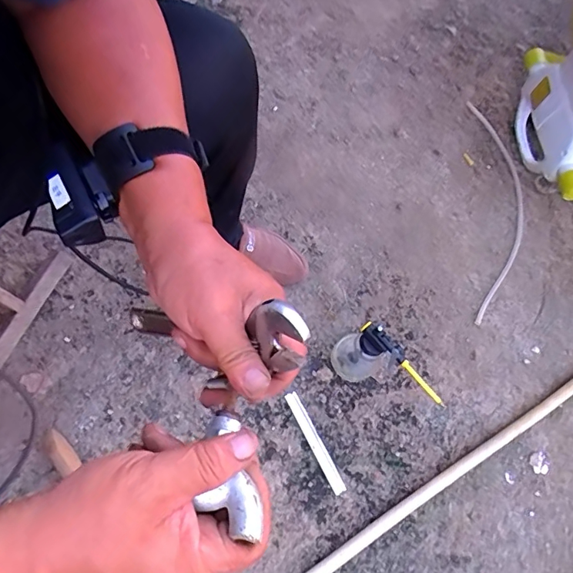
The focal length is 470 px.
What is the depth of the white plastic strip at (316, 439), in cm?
79.7
